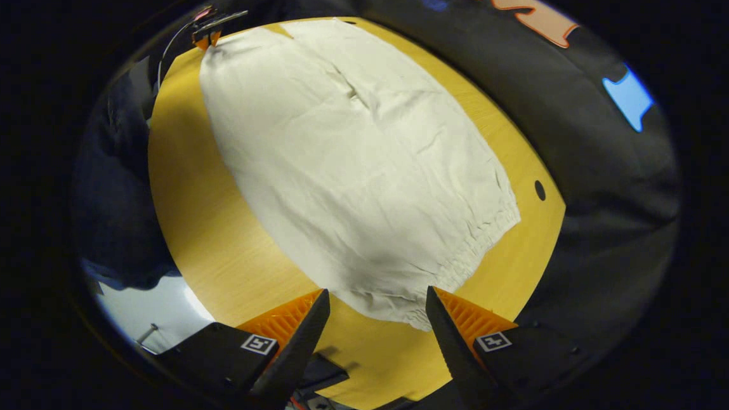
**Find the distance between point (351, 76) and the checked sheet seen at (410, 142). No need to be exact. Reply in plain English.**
I can't spot any checked sheet.

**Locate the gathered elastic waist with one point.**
(478, 252)

